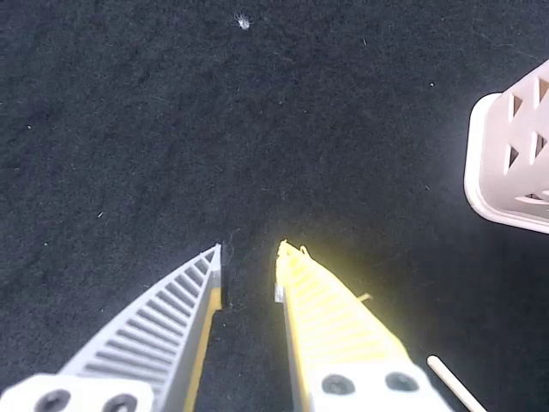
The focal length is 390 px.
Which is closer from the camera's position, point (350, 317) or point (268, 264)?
point (350, 317)

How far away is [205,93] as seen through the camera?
0.661 ft

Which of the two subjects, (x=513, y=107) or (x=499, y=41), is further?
(x=499, y=41)

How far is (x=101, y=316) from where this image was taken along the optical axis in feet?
0.585

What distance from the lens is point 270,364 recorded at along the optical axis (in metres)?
0.181

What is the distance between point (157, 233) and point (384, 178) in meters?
0.118

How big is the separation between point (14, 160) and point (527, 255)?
0.260m

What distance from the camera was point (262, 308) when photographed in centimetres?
18.5

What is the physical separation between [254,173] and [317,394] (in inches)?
5.27

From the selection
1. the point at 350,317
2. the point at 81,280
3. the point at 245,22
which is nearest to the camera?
the point at 350,317

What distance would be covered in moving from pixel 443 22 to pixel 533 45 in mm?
56

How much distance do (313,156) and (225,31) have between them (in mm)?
82

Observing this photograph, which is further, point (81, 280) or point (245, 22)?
point (245, 22)

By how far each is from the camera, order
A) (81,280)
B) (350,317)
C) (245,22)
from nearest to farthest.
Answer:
(350,317) → (81,280) → (245,22)

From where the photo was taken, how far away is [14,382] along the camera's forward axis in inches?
6.69

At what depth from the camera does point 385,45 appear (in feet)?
0.712

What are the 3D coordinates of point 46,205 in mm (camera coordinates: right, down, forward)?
(-102, 2, 184)

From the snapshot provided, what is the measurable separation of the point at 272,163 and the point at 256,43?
67 mm

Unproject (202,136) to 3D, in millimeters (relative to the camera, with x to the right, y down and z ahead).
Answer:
(-32, -33, 197)

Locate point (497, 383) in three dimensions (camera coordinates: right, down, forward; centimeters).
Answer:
(11.3, 8.8, 18.9)

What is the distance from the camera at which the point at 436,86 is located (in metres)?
0.216

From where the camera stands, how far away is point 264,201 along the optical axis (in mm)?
195

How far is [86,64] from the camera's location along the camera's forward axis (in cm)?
19.8
